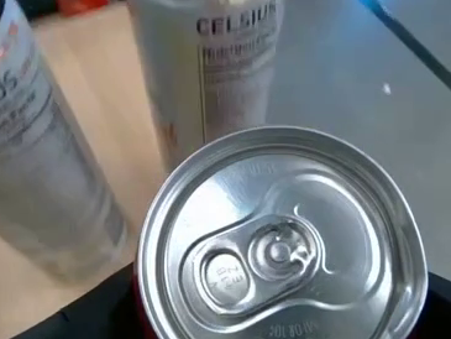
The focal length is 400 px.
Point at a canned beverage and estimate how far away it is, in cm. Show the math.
Pixel: (281, 269)
Edge pixels: (142, 306), (422, 248)
Size in the image = √((422 - 142)² + (306 - 248)²) = 286 px
Actual size ≈ 5.8 cm
Distance from the camera = focal length · actual size / size in the image = 400 · 5.8 / 286 = 8.1 cm
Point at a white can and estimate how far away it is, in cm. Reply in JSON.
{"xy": [206, 27], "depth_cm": 12.6}
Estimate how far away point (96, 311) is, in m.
0.07
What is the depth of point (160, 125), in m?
0.18
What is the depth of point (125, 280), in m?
0.09
